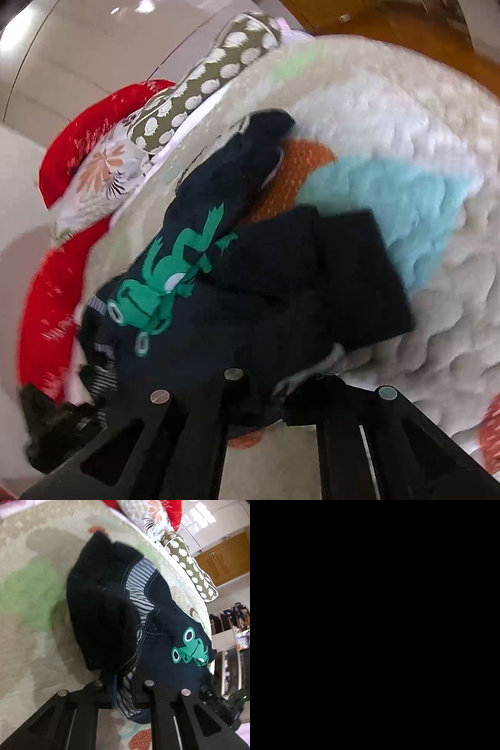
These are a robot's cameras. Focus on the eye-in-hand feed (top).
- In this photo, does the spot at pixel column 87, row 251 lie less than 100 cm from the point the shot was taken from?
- Yes.
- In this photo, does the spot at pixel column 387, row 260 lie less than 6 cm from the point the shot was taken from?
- No.
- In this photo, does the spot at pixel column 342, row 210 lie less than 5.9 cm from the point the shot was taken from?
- No.
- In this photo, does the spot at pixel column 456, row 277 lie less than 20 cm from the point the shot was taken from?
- Yes.
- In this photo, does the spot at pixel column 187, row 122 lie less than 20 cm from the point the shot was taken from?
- No.
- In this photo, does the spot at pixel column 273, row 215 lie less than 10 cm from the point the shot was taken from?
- No.
